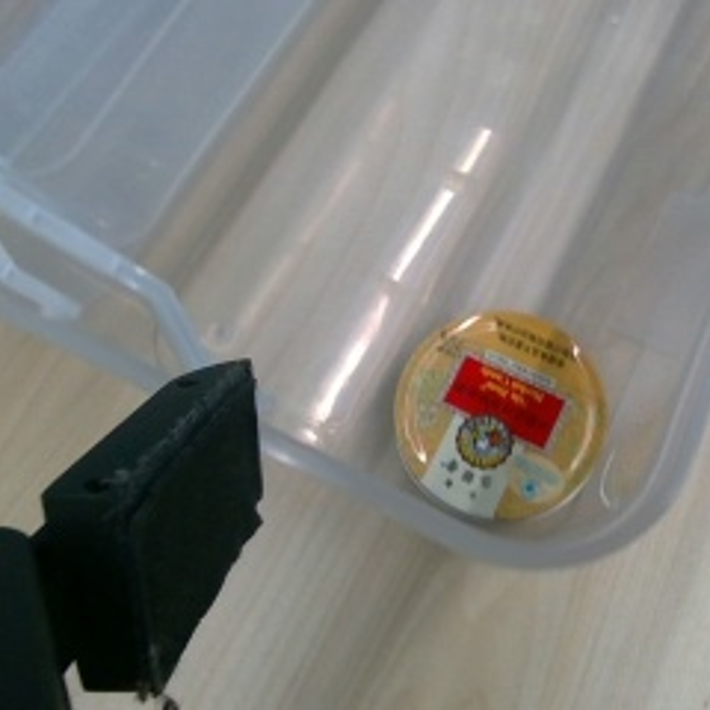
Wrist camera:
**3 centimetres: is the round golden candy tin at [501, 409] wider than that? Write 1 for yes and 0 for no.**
1

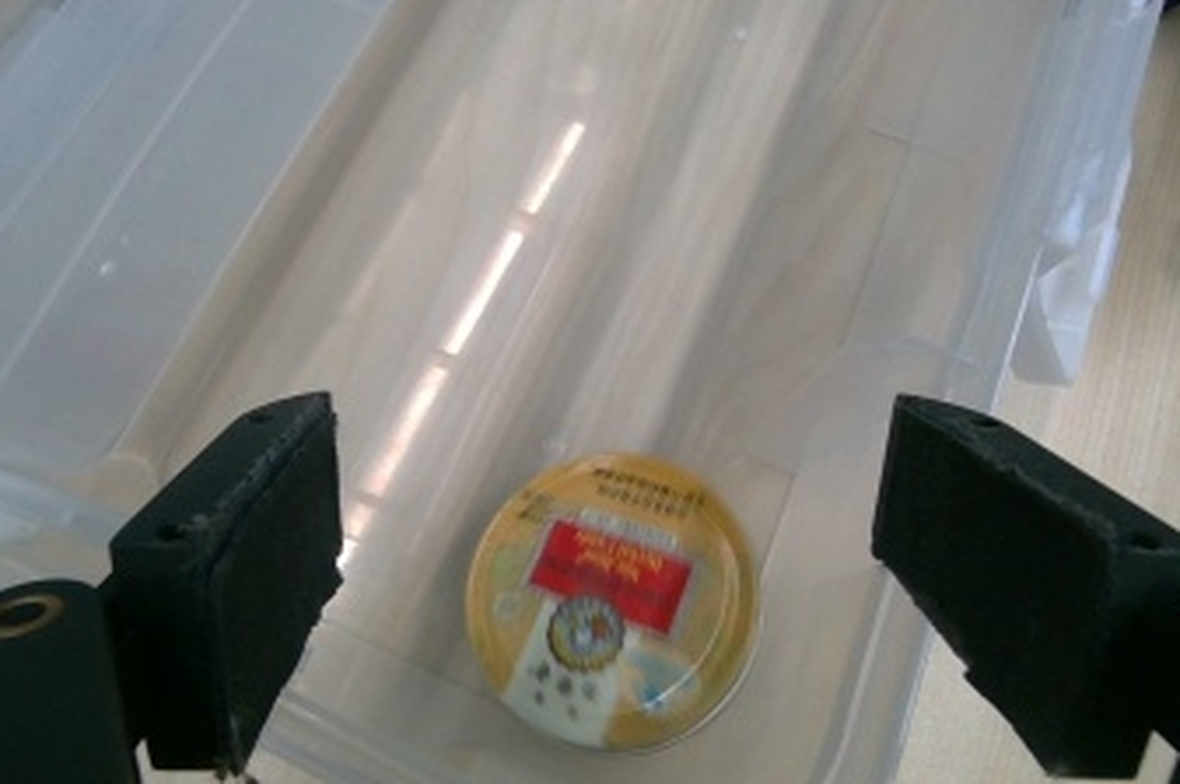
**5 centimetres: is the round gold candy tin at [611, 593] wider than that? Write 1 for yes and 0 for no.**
1

